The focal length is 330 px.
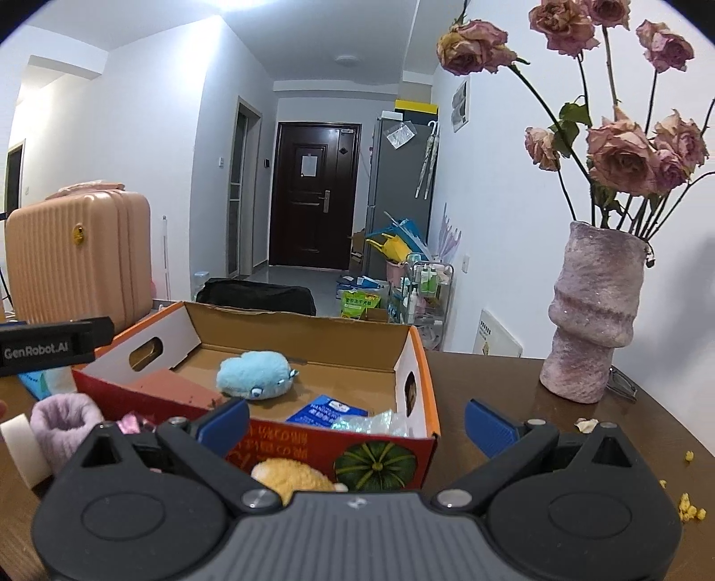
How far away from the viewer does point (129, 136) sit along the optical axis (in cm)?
206.6

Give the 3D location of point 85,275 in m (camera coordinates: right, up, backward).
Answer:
(-0.389, 0.067, -0.352)

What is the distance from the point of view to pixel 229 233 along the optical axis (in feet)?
11.195

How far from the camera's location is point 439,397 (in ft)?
1.286

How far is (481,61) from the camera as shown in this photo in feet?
0.678

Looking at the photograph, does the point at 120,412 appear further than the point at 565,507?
Yes

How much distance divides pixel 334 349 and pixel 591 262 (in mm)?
353

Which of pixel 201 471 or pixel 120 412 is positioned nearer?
pixel 201 471

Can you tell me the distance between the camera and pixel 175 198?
2.292 m

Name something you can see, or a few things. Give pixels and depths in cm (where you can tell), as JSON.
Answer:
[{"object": "light blue plush", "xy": [255, 373], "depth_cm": 33.9}, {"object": "yellow plush", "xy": [291, 478], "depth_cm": 18.2}, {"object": "blue packet", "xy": [326, 414]}, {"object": "lilac fuzzy ring", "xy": [65, 423]}]

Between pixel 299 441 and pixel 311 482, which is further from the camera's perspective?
pixel 299 441

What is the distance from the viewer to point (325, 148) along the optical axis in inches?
162.31

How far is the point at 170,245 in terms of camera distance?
2428 mm

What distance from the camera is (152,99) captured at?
6.452 ft

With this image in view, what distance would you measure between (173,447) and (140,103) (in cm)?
330.6

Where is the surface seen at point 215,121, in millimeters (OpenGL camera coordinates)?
(-1288, 1808, -2387)

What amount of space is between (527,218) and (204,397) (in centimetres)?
111.2

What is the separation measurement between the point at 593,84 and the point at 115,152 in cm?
334.3
